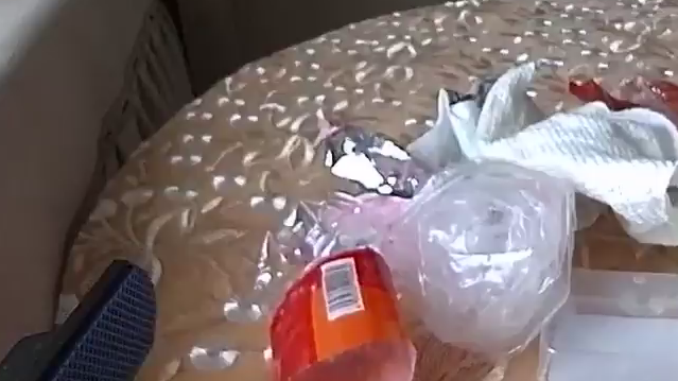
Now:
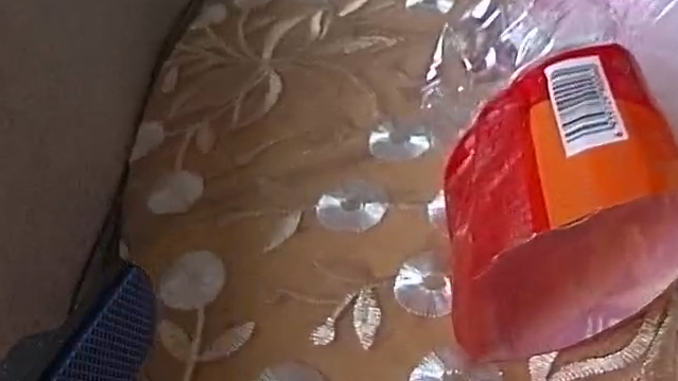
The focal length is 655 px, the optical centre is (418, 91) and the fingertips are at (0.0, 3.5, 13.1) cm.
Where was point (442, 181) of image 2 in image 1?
[269, 335]
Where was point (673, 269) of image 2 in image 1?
out of view
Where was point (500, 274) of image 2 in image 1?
out of view
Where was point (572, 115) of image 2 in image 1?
[333, 295]
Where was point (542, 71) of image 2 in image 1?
[319, 268]
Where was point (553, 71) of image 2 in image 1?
[325, 268]
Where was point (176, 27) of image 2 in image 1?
[78, 217]
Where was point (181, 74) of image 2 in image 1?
[87, 258]
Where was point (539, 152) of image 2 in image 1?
[314, 317]
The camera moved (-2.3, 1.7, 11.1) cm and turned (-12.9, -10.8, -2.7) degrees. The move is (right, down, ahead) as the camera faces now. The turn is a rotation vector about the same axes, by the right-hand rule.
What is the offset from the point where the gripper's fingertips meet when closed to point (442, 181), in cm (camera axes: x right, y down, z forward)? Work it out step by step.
Match in image 1: (269, 335)
Lens distortion: too large to triangulate
Estimated depth ≈ 22.0 cm
Right of the camera = (x - centre x) · depth / focal length = (442 - 418) · 22.0 / 655 = 0.8 cm
Down from the camera = (y - centre y) · depth / focal length = (181 - 91) · 22.0 / 655 = 3.0 cm
From the fingertips = (right, down, depth) - fingertips = (0.8, 3.0, 22.0) - (0.0, 3.5, 13.1) = (0.8, -0.5, 8.9) cm
Would closing now pinch that exact spot? no
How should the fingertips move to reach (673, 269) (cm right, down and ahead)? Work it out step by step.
Match in image 1: out of view, so can't triangulate
Estimated depth ≈ 14.8 cm
Right of the camera ≈ 6.3 cm
Down from the camera ≈ 4.4 cm
From the fingertips = (right, down, depth) - fingertips = (6.3, 4.4, 14.8) - (0.0, 3.5, 13.1) = (6.3, 0.9, 1.7) cm
Would closing now pinch that exact spot? no
